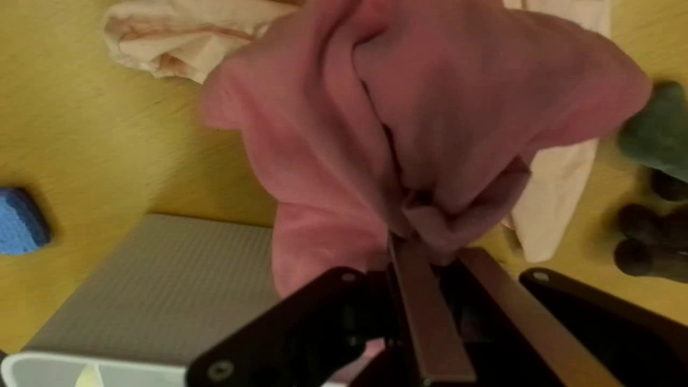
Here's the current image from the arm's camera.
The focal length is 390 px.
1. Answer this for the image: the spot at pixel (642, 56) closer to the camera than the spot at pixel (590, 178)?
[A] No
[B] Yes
B
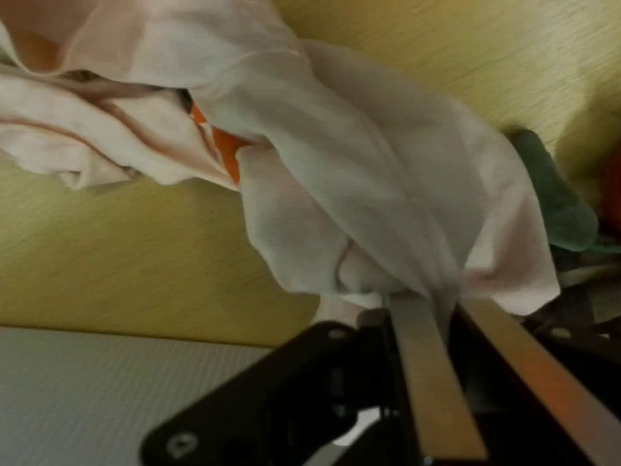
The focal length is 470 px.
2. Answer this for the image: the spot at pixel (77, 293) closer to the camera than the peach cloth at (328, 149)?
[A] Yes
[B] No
B
